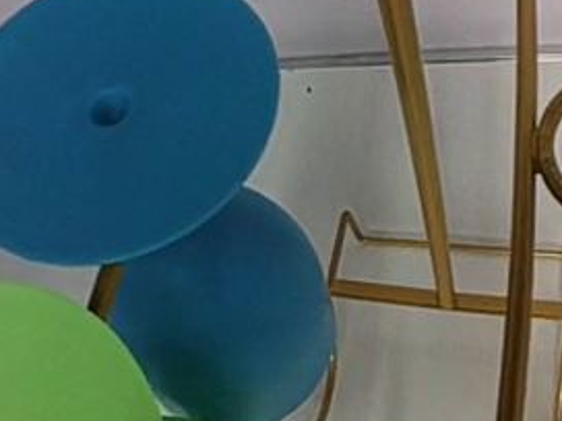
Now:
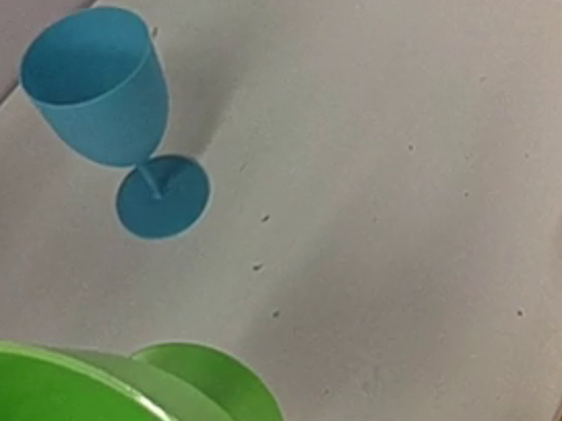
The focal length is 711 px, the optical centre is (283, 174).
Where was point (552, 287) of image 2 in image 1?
hidden
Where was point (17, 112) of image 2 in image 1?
out of view
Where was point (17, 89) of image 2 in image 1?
out of view
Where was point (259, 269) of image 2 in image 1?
out of view
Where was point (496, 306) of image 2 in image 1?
out of view
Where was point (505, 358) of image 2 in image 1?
out of view
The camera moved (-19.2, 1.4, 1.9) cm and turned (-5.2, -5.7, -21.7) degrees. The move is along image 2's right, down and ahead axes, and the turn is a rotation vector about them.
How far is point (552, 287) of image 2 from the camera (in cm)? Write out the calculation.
In image 1: hidden, so can't triangulate
Depth ≈ 45.7 cm
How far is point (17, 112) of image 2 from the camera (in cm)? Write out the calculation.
In image 1: out of view, so can't triangulate
Depth ≈ 62.5 cm
